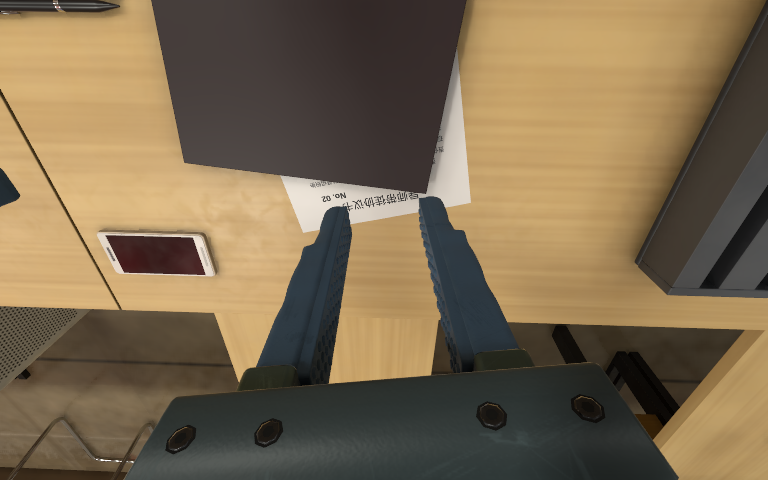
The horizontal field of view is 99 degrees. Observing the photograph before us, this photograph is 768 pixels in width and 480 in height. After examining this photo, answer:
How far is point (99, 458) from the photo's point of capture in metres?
2.315

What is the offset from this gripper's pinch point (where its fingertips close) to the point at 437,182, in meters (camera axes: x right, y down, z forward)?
(0.061, -0.054, 0.210)

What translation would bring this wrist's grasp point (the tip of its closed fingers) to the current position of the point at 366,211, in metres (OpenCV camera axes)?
(-0.021, -0.023, 0.233)

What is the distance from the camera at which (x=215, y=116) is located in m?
0.330

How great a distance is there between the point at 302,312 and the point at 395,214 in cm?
31.2

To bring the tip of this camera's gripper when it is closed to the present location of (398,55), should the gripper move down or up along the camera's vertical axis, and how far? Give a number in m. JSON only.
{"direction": "up", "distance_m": 0.154}

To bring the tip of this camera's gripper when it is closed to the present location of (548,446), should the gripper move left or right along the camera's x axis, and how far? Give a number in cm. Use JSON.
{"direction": "right", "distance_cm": 2.4}

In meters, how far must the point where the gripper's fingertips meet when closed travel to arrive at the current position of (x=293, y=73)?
0.216

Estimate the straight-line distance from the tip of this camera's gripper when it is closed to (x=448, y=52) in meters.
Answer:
0.208

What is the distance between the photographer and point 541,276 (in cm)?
44.4

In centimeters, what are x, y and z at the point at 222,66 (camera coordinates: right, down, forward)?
(-14.9, -16.0, 30.6)

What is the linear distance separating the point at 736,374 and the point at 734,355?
0.048 m

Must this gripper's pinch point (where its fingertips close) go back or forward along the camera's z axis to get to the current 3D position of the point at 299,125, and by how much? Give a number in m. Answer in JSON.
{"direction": "forward", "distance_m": 0.164}

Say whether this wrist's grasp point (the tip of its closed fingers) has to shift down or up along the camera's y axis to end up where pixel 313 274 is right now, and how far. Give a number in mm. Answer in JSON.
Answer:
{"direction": "down", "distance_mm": 24}

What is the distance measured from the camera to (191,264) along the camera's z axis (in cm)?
44.2

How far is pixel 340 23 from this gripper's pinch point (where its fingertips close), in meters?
0.214

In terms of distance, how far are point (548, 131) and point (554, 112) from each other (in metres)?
0.019

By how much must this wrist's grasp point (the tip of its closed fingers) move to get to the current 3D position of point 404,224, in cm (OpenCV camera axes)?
(2.5, -0.7, 24.1)

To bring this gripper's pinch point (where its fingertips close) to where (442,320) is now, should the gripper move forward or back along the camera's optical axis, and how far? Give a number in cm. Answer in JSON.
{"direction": "back", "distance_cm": 6.2}

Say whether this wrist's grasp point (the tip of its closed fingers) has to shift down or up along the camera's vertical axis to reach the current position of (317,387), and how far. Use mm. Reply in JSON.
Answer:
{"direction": "down", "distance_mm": 39}
